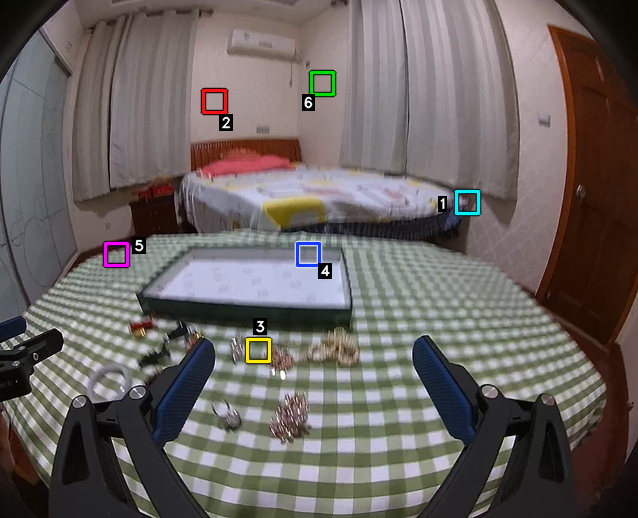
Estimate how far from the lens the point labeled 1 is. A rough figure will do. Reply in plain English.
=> From the lens, the point labeled 1 is about 138 cm away.
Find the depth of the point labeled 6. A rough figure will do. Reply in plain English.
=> The z-distance from the camera to the point labeled 6 is 220 cm.
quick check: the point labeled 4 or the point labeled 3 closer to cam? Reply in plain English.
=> Of the point labeled 4 and the point labeled 3, nearest the camera position is the point labeled 3.
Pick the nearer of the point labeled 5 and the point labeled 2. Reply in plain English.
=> Of the point labeled 5 and the point labeled 2, the camera is closer to the point labeled 5.
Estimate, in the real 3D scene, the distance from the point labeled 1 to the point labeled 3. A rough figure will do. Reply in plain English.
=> Taking depth into account, the point labeled 1 and the point labeled 3 are 168 cm apart.
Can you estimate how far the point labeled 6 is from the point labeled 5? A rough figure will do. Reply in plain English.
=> The straight-line distance between the point labeled 5 and the point labeled 6 is 277 cm.
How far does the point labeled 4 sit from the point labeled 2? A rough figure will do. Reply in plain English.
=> The distance separating the point labeled 2 and the point labeled 4 is roughly 269 cm.
